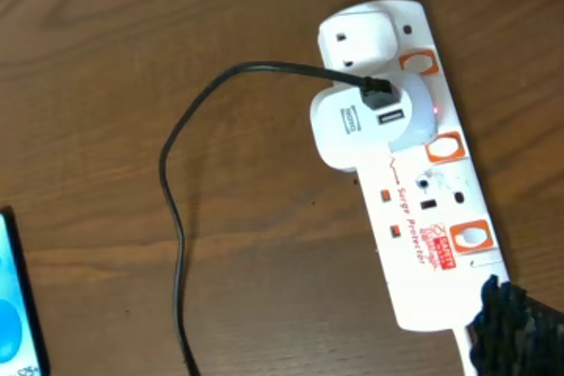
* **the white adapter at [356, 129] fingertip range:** 22.2 cm.
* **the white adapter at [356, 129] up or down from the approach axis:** Down.
